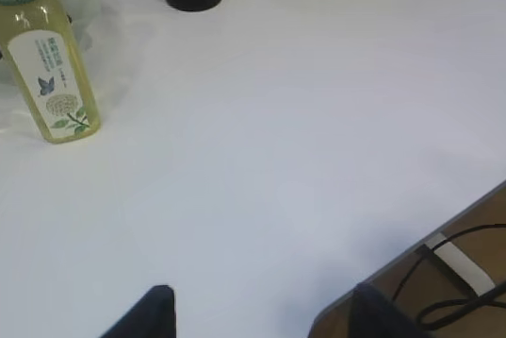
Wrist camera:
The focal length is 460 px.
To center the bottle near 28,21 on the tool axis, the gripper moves 0.185 m left and 0.067 m up.
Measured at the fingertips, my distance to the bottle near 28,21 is 0.357 m.
